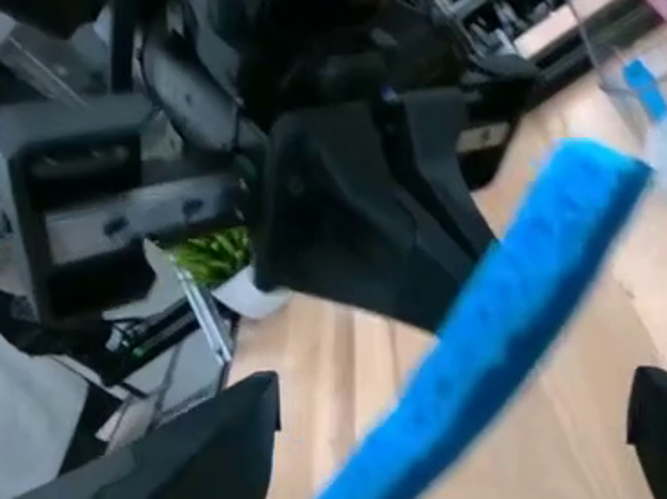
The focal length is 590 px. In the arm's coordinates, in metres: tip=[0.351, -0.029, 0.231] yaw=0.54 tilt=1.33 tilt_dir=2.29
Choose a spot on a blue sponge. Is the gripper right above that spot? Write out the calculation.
Blue sponge: pixel (525, 290)
Going straight down, the gripper lands at: (449, 393)
Error right in the picture ≈ 0.023 m
Error up in the picture ≈ 0.003 m
Picture right, in the arm's axes = (cos(yaw), sin(yaw)) = (cos(0.54), sin(0.54)) = (0.858, 0.514)
Picture up, in the arm's axes = (-sin(yaw), cos(yaw)) = (-0.514, 0.858)
Move = error right · picture right + error up · picture up = 0.023 · (0.858, 0.514) + 0.003 · (-0.514, 0.858) = (0.018, 0.014) m
Target = tip + move = (0.351, -0.029) + (0.018, 0.014) = (0.369, -0.015) m
Length of the move = √(0.018² + 0.014²) = 0.023 m
Lined up (within 0.02 m)? 0.023 ≥ 0.02, so no
